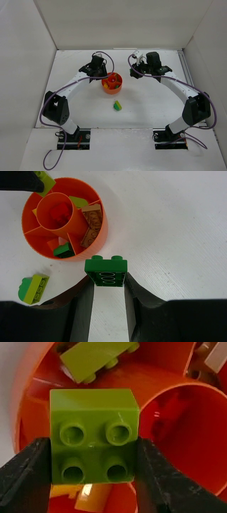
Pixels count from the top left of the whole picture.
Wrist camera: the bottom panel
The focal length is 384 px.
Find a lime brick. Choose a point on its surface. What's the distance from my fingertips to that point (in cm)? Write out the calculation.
Where the fingertips would meet: at (91, 446), depth ~ 14.9 cm
Lime brick: at (94, 435), depth ~ 13.8 cm
Ahead = object depth - fingertip depth = 13.8 - 14.9 = -1.1 cm
Right of the fingertips ~ 0.1 cm
Down from the fingertips ~ -0.5 cm
Distance = sqrt(ahead**2 + right**2 + down**2) = sqrt((-1.1)**2 + 0.1**2 + (-0.5)**2) = 1.2 cm
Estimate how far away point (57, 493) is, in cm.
21.0
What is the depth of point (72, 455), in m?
0.140
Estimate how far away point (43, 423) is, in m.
0.196
